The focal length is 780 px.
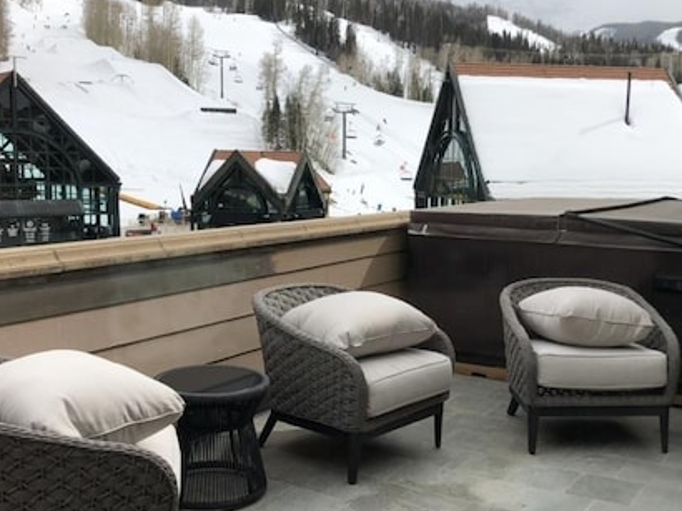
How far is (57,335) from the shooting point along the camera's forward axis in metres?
2.95

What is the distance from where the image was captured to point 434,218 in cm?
488

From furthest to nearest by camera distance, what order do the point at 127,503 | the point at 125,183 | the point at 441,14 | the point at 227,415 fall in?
the point at 441,14 > the point at 125,183 > the point at 227,415 > the point at 127,503

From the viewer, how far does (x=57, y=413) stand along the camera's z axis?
192cm

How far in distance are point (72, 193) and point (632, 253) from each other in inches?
1016

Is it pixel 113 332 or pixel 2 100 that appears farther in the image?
pixel 2 100

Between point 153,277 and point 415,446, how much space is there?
4.48 ft

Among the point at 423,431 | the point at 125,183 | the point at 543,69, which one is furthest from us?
the point at 125,183

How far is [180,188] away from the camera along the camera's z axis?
38.5m

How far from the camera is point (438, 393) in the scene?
3287 millimetres

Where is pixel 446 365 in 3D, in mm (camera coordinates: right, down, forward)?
(451, 468, 3305)

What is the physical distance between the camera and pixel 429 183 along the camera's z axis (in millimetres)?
21457

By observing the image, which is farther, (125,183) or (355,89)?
(355,89)

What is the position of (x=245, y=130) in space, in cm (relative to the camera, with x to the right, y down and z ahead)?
(-697, -913, 5808)

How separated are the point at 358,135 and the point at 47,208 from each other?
124 feet

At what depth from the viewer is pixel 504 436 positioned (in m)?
3.61

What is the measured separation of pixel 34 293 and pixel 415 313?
4.91ft

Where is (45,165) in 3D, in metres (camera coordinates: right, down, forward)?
(-9.90, -3.00, 26.88)

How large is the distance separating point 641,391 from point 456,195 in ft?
54.8

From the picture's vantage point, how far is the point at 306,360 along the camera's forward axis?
308cm

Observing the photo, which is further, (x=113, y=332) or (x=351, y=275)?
(x=351, y=275)

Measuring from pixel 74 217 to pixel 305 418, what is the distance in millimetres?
25425

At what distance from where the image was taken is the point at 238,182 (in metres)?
26.2
